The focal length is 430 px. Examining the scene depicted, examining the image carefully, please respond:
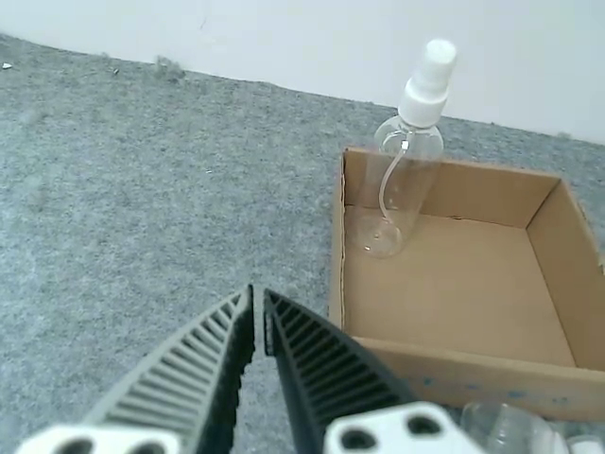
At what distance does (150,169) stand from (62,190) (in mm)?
65

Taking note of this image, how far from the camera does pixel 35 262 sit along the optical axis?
27.9 cm

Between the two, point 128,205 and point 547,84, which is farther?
point 547,84

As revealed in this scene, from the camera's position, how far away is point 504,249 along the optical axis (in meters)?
0.324

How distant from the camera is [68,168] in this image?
0.340 m

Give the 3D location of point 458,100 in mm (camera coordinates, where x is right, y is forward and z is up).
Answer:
(159, 434, 130)

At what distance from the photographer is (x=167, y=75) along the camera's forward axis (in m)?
0.441

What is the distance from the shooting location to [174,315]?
26.2 centimetres

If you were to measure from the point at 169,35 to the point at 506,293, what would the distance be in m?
0.389

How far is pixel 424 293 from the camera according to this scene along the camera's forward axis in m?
0.290

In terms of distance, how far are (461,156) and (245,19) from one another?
0.242m

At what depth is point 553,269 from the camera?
0.982 ft

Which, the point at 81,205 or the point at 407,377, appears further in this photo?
the point at 81,205

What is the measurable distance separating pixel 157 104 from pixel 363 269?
0.260 metres

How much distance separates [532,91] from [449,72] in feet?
0.856

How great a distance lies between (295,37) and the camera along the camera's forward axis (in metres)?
0.413

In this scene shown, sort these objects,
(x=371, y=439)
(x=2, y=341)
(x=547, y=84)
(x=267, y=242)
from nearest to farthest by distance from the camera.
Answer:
(x=371, y=439) → (x=2, y=341) → (x=267, y=242) → (x=547, y=84)

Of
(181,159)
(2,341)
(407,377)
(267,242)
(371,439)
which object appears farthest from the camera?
(181,159)

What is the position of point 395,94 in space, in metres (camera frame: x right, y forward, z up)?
(0.097, 0.439, 0.139)

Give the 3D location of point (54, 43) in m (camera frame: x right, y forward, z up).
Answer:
(-0.266, 0.459, 0.199)

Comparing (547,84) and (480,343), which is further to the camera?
(547,84)

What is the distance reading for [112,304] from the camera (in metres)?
0.264

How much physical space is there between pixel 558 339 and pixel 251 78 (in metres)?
0.362
